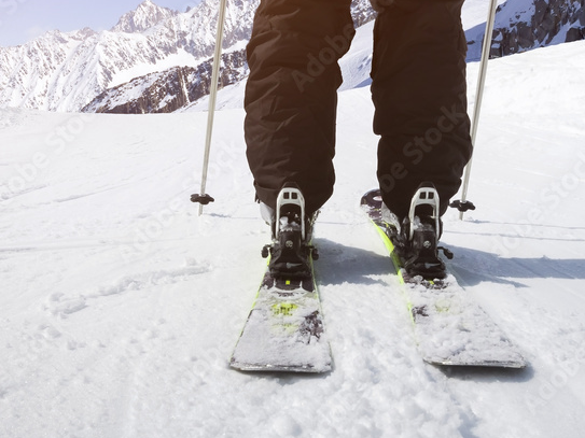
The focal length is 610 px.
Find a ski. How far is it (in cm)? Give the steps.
Pixel: (446, 312)
Edge pixels: (362, 196), (511, 368)
Apparent size = sqrt((511 - 362)^2 + (368 - 196)^2) = 228 px
Actual size ≈ 32.9 cm
Depth = focal length * actual size / apparent size = 610 * 32.9 / 228 = 88.0 cm
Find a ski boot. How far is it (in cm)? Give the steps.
Pixel: (422, 236)
Edge pixels: (422, 183), (423, 279)
Apparent size = sqrt((423 - 422)^2 + (279 - 183)^2) = 96 px
Actual size ≈ 17.1 cm
Depth = focal length * actual size / apparent size = 610 * 17.1 / 96 = 108.7 cm
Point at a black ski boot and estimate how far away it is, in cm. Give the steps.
Pixel: (290, 237)
Edge pixels: (290, 185), (290, 279)
Apparent size = 279 - 185 = 94 px
Actual size ≈ 16.4 cm
Depth = focal length * actual size / apparent size = 610 * 16.4 / 94 = 106.4 cm
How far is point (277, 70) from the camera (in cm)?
111.3
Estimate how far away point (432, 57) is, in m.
1.12
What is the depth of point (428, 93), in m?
1.12
